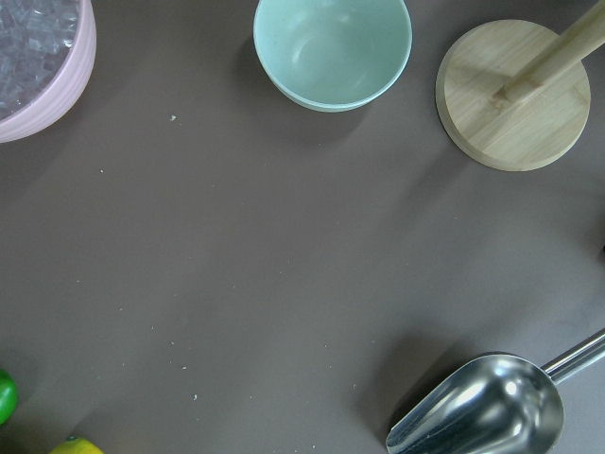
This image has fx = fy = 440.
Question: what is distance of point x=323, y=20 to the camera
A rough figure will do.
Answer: 41 centimeters.

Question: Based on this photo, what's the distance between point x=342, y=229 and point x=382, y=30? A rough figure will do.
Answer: 18 centimeters.

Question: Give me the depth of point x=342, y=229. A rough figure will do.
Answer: 41 centimeters.

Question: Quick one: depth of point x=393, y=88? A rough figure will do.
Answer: 42 centimeters.

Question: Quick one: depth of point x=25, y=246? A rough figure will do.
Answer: 39 centimeters.

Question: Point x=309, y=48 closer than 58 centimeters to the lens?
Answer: Yes.

